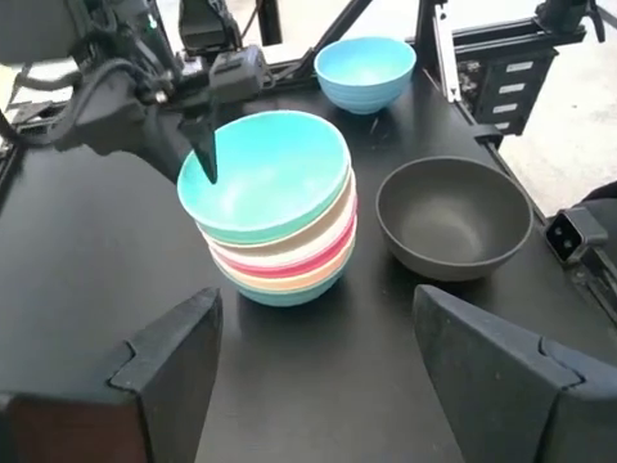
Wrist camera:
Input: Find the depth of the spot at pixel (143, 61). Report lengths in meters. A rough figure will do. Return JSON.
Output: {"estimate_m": 0.28}
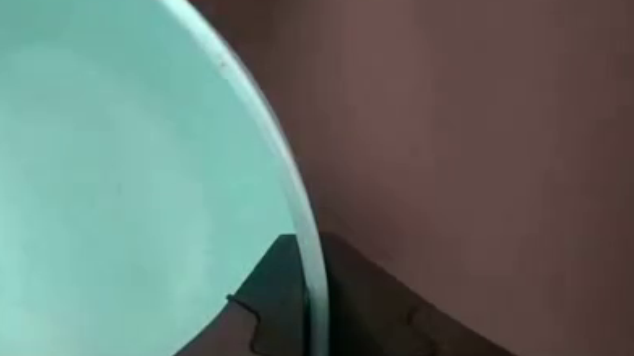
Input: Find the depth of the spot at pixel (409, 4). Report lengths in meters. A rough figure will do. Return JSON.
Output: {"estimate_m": 0.40}
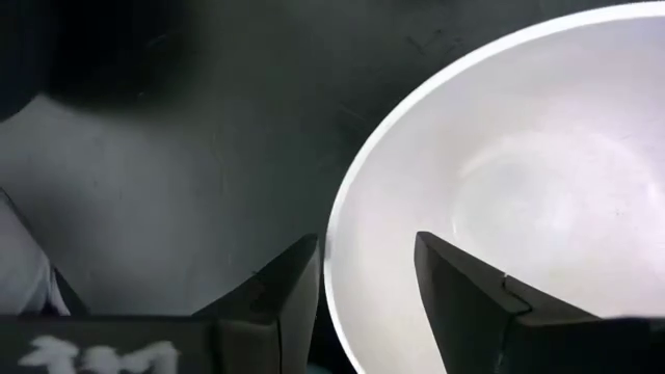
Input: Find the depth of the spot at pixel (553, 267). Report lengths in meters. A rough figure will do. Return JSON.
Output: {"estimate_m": 0.15}
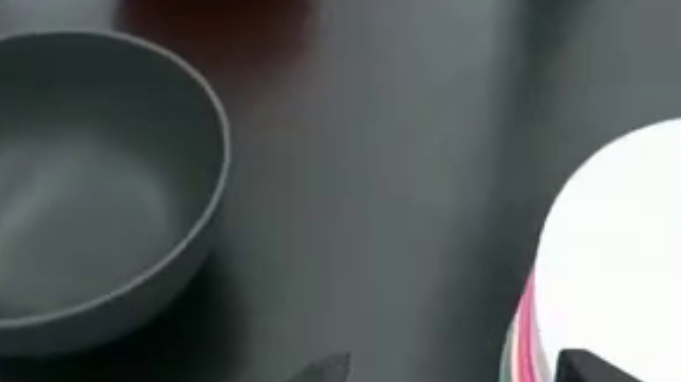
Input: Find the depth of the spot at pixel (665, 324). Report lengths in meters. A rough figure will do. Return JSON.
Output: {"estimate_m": 0.20}
